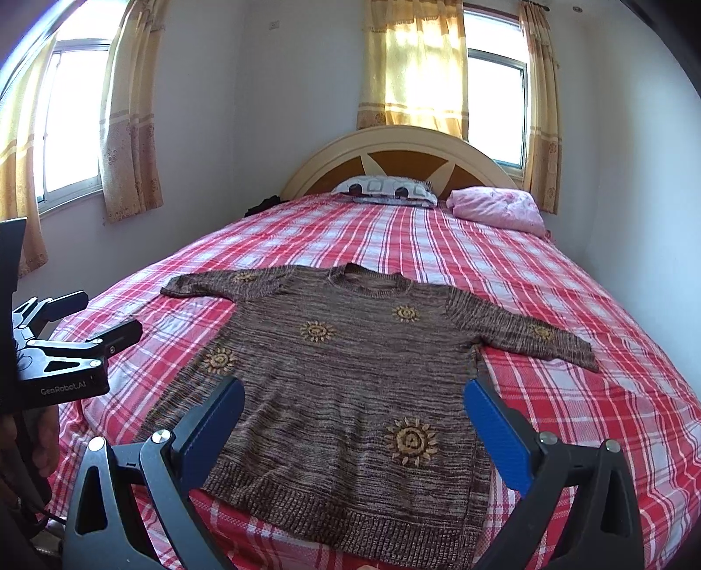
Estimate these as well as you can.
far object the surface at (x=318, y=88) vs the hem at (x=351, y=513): The surface at (x=318, y=88).
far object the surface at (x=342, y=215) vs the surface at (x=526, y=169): The surface at (x=526, y=169).
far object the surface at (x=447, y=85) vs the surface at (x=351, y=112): The surface at (x=351, y=112).
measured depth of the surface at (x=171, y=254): 4.8ft.
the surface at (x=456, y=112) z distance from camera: 4.7ft.
